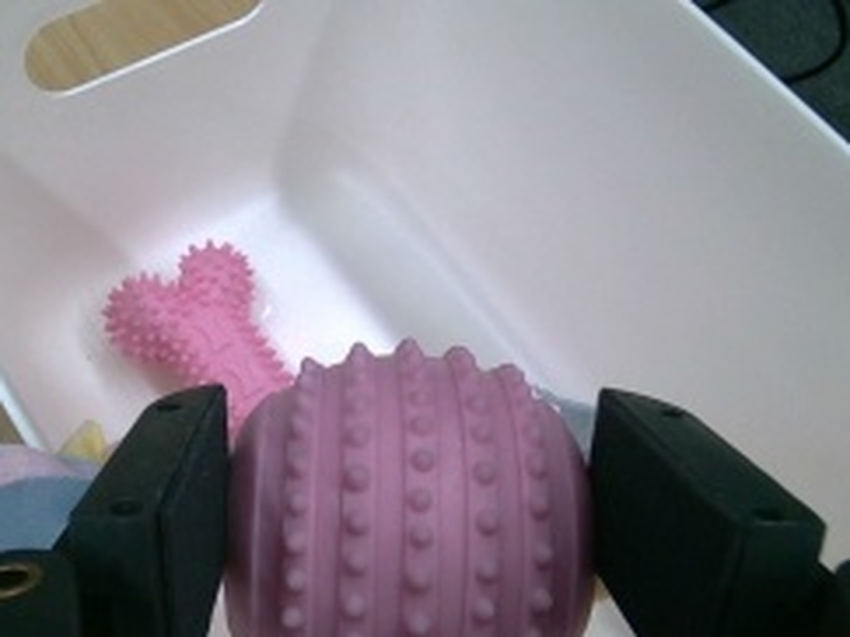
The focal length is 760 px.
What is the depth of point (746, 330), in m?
0.216
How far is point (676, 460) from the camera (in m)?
0.082
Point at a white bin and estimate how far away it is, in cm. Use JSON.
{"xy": [834, 299], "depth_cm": 19.0}
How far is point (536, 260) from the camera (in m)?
0.277
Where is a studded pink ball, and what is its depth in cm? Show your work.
Pixel: (411, 533)
Opposite edges: (232, 540), (589, 540)
Size in pixels = 589 - 232 = 357 px
Real size ≈ 4.5 cm
Distance = focal length × real size / size in pixels = 760 × 4.5 / 357 = 9.6 cm
